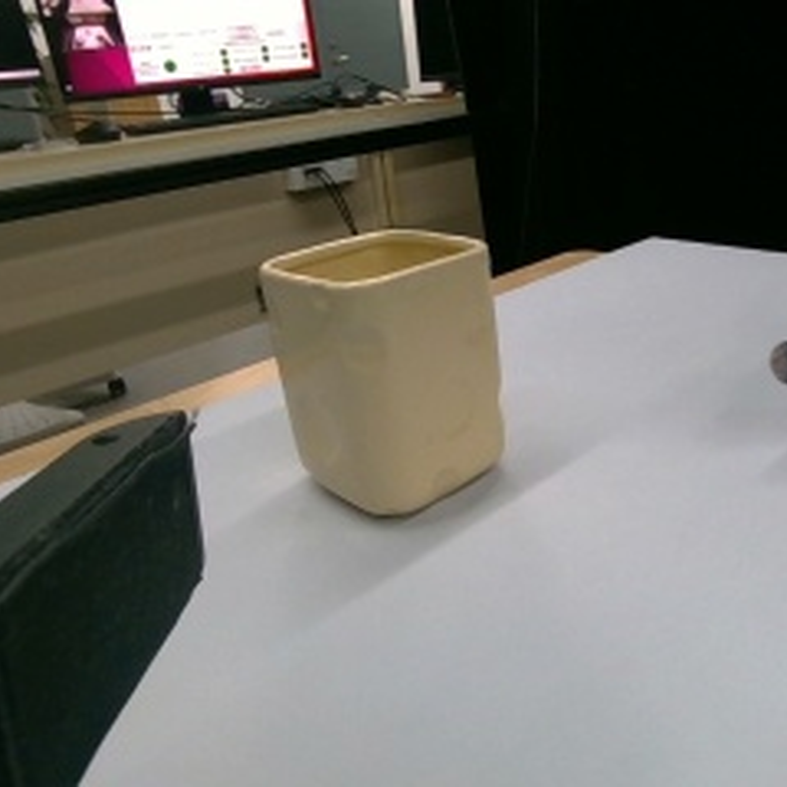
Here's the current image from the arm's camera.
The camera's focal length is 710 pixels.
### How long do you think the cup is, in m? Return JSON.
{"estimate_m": 0.137}

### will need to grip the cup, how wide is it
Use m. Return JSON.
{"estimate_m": 0.094}

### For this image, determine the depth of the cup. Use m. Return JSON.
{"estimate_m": 0.268}

